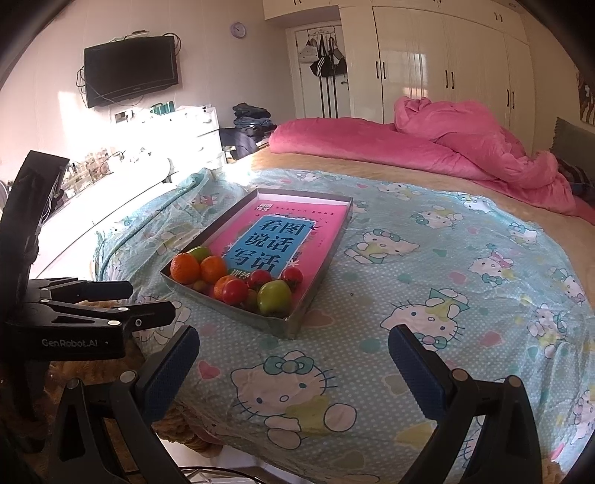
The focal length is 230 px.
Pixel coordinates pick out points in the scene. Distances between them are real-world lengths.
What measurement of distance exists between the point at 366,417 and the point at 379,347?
8.3 centimetres

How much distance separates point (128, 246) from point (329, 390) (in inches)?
20.29

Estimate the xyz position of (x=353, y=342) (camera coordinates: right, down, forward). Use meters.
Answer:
(0.065, 0.091, 0.237)

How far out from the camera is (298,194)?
476 millimetres

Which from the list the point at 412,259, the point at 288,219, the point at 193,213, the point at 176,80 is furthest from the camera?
the point at 176,80

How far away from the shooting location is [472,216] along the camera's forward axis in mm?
413

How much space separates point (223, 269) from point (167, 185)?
119.1cm

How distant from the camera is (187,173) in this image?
1347 mm

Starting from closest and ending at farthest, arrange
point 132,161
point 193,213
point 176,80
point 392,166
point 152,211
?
1. point 193,213
2. point 152,211
3. point 392,166
4. point 132,161
5. point 176,80

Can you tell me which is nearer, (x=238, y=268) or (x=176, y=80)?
(x=238, y=268)

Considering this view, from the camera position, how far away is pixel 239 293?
247mm

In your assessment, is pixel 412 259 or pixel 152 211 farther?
pixel 152 211

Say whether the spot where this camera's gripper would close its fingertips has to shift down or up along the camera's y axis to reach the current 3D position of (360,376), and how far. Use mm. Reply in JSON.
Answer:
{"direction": "down", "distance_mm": 80}

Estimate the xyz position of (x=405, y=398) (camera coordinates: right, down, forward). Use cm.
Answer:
(10.5, 13.1, 17.0)

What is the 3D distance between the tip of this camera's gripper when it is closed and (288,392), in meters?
0.115

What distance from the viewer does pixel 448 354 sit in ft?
0.653

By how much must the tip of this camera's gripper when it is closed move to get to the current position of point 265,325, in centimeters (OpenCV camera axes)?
(-3.4, 3.5, 11.6)

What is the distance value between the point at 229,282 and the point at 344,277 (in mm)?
156

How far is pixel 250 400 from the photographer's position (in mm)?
200

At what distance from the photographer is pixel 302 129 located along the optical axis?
2.911 feet

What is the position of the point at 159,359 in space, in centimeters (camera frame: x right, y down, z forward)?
(-5.5, 3.9, 7.4)

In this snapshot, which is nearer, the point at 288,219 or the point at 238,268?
the point at 238,268

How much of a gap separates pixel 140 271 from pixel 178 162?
4.037 ft

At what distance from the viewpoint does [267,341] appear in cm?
24.7

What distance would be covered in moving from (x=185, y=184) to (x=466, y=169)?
3.263 feet

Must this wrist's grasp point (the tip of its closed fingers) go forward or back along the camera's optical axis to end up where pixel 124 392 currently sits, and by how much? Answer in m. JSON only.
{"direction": "back", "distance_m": 0.078}

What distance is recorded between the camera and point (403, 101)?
0.795m
